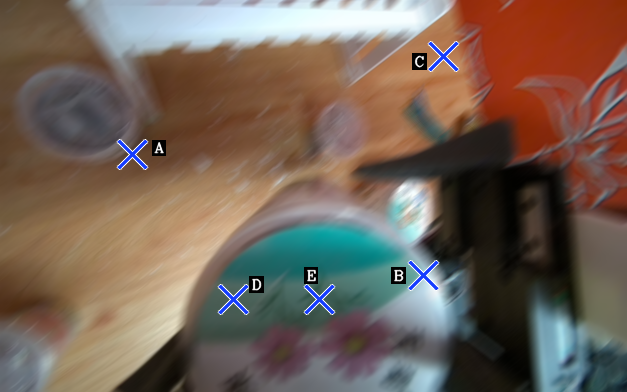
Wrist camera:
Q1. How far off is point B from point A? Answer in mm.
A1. 292mm

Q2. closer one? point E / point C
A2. Point E

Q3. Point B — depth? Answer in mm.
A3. 63mm

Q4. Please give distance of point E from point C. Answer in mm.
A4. 599mm

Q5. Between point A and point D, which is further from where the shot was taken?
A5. Point A

